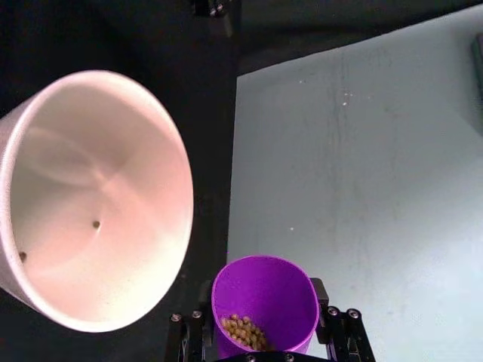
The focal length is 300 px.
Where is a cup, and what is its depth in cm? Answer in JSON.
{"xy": [96, 185], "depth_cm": 21.5}
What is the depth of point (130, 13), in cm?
29.7
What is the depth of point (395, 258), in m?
0.63
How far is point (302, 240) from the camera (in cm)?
71.4
